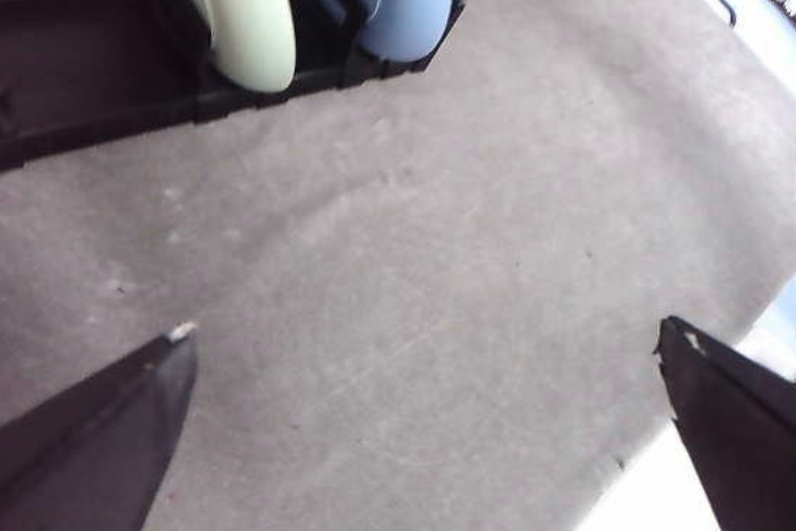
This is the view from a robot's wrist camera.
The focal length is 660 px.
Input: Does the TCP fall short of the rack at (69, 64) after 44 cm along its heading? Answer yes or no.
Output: no
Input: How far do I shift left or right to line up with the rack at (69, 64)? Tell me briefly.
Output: About 22.7 cm to the left.
